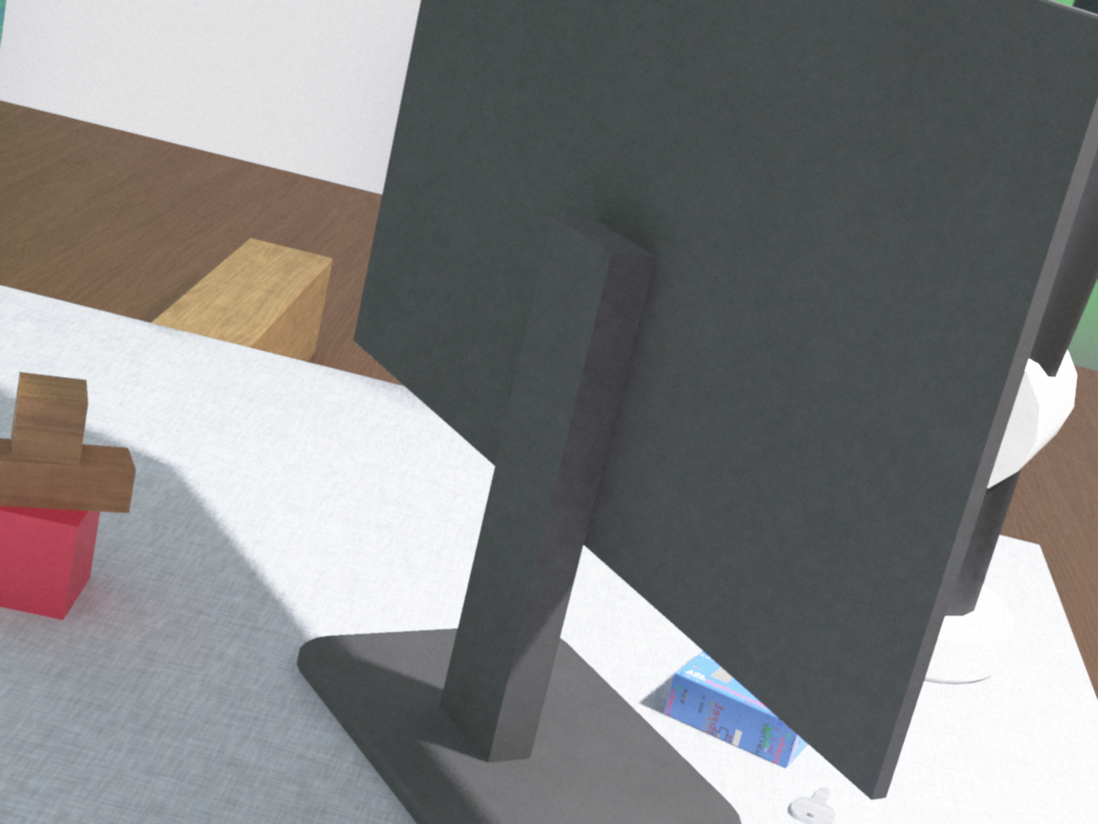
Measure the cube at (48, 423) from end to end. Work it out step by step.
Real span ≈ 4.6 cm
Edges: (44, 461), (54, 376)
Apparent span = √((54 - 44)² + (461 - 376)²) = 86 px
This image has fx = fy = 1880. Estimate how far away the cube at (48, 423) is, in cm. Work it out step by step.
Depth = focal length × real span / apparent span = 1880 × 4.6 / 86 = 100.6 cm
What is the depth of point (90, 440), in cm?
123.6
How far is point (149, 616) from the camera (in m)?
1.028
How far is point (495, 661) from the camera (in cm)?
93.8
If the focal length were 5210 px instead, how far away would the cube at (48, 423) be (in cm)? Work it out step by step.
Depth = focal length × real span / apparent span = 5210 × 4.6 / 86 = 278.7 cm
